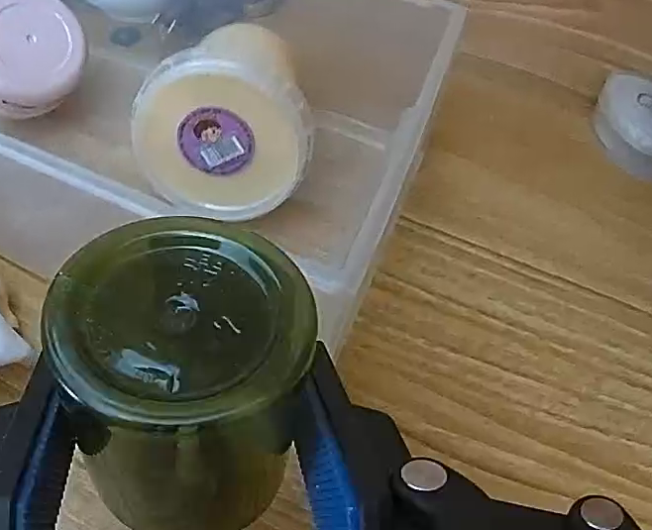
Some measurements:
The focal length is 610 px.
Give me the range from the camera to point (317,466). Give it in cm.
Roughly 9.3 centimetres.
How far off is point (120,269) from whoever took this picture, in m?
It's 0.102 metres away.
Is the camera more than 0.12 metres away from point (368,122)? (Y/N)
Y
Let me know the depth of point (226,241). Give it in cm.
11.0 centimetres, roughly.
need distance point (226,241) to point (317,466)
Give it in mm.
About 44 millimetres apart.
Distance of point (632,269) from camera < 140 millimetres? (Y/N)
N
